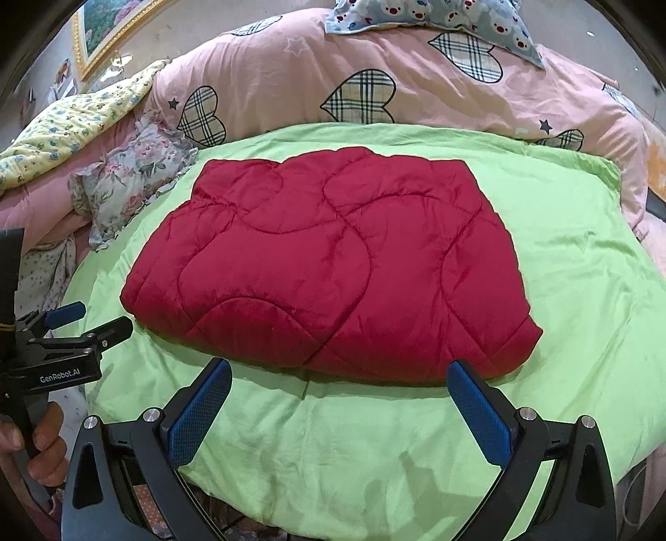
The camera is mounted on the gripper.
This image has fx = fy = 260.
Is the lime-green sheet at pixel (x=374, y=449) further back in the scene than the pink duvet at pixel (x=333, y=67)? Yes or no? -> no
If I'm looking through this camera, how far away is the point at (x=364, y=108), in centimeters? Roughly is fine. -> about 53 cm
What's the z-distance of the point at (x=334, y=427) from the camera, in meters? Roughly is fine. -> about 0.21 m
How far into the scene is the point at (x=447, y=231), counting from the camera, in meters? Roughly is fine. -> about 0.23 m
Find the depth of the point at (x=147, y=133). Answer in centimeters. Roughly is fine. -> about 52 cm
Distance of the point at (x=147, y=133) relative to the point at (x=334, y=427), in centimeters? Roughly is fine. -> about 89 cm
